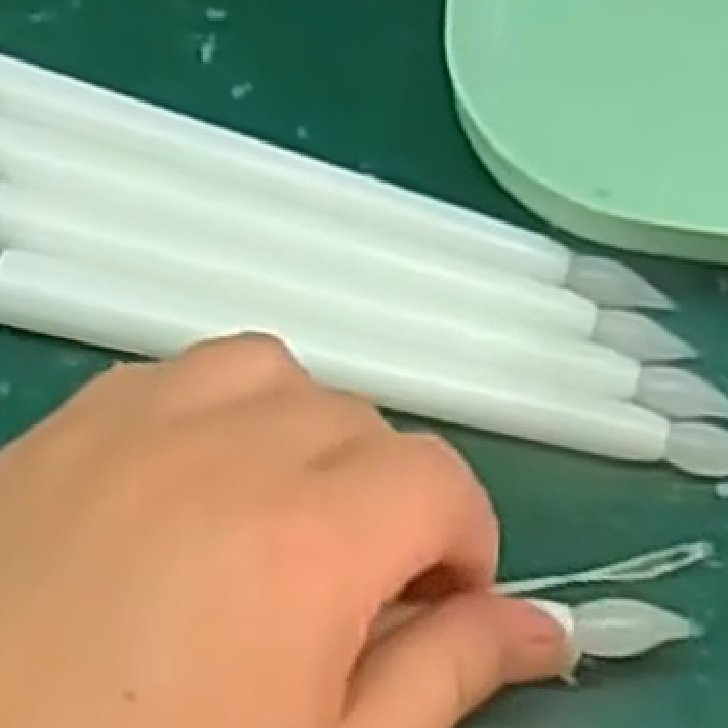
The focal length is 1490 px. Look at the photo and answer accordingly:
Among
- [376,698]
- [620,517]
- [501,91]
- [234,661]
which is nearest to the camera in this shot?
[234,661]

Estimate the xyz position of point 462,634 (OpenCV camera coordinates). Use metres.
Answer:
(0.017, 0.047, 0.272)

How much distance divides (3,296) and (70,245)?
19mm

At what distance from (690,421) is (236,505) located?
0.134m

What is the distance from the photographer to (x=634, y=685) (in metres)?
0.315

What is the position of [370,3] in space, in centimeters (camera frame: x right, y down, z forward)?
(0.2, -9.8, 39.7)

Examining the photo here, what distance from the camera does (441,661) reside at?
268 mm

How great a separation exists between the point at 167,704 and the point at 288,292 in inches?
5.08

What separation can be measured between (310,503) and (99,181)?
13.4cm

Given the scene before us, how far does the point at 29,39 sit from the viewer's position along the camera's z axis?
380 mm

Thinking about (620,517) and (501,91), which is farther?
(501,91)

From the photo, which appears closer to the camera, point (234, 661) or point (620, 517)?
point (234, 661)

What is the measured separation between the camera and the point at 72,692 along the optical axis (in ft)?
0.735

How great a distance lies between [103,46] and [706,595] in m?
0.201

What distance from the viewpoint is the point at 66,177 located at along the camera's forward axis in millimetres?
345

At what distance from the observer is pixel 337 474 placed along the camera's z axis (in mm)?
247

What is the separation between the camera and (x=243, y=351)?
0.277 m

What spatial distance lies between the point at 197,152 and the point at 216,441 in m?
0.124

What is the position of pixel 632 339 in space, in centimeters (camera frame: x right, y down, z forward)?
(6.1, -0.6, 34.4)

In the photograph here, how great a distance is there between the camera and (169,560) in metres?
0.231

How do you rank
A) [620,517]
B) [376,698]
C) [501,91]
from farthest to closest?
1. [501,91]
2. [620,517]
3. [376,698]

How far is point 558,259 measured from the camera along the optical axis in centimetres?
35.0
